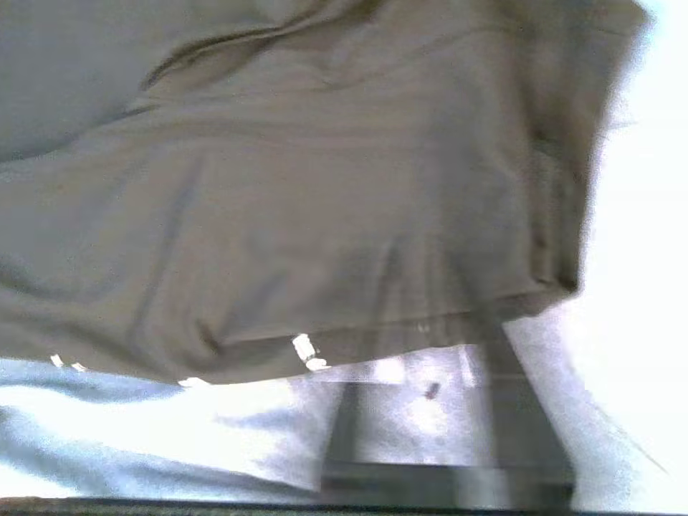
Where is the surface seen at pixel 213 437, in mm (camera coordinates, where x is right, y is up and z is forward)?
(-86, -119, 311)

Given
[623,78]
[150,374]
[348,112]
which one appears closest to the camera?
[623,78]

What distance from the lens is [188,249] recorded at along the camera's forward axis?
27.0 cm

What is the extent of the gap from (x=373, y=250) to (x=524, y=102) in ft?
0.311

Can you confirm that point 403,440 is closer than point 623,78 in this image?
No

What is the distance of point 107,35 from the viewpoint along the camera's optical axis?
27.3 cm

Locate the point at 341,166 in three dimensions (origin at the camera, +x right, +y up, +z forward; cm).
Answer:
(-0.1, 4.4, 22.6)

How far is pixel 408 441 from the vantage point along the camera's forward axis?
24.4cm

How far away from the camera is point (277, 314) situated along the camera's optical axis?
0.253 metres

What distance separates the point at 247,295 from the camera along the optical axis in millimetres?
259

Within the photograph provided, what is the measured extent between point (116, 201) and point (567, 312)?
10.26 inches

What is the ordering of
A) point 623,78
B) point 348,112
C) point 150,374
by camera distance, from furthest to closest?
point 150,374 > point 348,112 > point 623,78

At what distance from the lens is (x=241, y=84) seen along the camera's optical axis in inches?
9.31

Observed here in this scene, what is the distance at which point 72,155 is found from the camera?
11.67 inches

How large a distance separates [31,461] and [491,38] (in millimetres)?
422

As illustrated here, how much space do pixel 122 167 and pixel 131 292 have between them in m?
0.075

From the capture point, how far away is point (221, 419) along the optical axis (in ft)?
0.994

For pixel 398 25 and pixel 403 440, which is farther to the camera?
pixel 403 440

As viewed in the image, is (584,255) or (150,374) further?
(150,374)

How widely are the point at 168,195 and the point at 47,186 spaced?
0.320 ft

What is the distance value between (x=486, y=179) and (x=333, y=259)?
86 mm

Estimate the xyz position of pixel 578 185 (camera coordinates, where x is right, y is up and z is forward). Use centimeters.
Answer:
(10.3, 3.1, 19.4)

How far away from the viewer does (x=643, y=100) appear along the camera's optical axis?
6.99 inches
